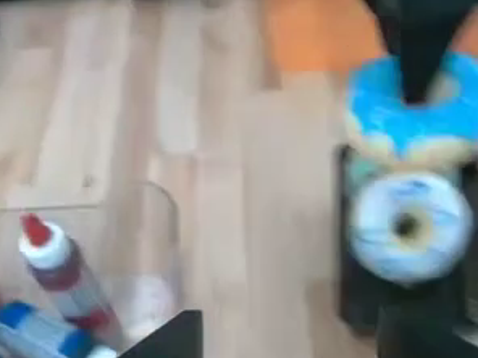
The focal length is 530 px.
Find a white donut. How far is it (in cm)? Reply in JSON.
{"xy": [412, 213], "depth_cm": 36.6}
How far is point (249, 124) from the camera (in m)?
0.525
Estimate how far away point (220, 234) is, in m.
0.451
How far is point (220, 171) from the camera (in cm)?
49.3
